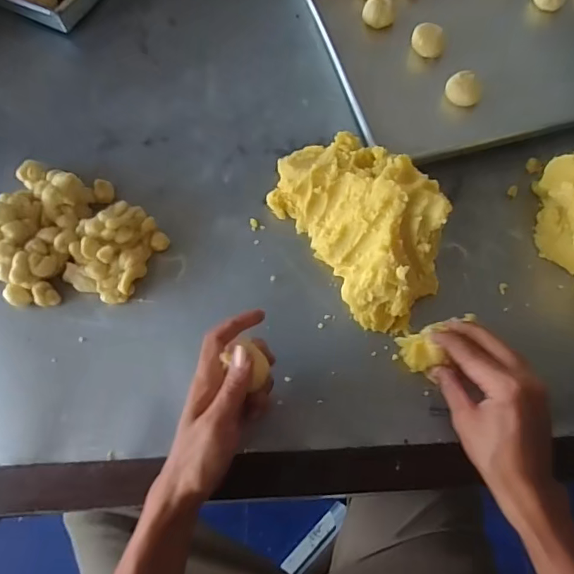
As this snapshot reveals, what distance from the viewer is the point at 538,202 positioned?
1.649ft

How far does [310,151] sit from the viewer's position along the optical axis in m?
0.517

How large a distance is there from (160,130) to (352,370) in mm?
348

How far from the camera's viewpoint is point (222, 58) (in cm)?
59.8

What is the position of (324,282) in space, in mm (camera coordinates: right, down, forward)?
(40, -4, 484)

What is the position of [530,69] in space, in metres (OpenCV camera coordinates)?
(0.306, -0.271, 0.587)

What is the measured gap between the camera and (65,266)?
19.16 inches

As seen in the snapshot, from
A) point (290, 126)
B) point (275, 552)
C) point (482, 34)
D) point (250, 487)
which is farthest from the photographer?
point (275, 552)

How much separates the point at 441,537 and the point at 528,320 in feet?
0.818

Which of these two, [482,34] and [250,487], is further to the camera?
[482,34]

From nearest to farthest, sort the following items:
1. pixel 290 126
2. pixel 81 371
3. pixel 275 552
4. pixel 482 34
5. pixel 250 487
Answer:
pixel 250 487, pixel 81 371, pixel 290 126, pixel 482 34, pixel 275 552

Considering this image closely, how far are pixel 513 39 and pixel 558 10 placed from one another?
2.21 inches

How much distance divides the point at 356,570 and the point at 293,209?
1.239 ft

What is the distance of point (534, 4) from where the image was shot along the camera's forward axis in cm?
59.2

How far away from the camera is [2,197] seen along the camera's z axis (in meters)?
0.505

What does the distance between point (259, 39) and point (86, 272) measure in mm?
355

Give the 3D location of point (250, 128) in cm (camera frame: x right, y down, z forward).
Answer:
(-3.9, -17.9, 55.5)

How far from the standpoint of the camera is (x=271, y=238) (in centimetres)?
50.6

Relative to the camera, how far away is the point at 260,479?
41.1 centimetres

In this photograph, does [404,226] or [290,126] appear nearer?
[404,226]

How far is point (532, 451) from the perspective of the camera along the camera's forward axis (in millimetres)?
347

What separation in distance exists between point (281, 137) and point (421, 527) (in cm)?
45.9

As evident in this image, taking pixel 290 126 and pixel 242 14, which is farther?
pixel 242 14
